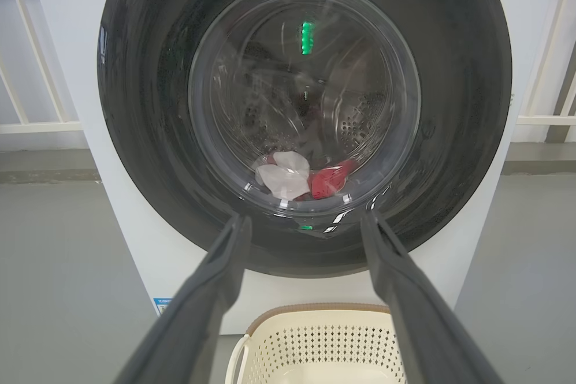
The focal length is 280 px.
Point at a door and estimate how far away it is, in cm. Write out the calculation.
Pixel: (147, 142)
Endpoints: (106, 123), (504, 123)
Apparent size = 504 - 106 = 398 px
Real size: about 45.6 cm
Depth = focal length * real size / apparent size = 280 * 45.6 / 398 = 32.1 cm
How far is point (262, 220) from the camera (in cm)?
39.7
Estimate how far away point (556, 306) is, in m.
0.609
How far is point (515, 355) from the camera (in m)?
0.513
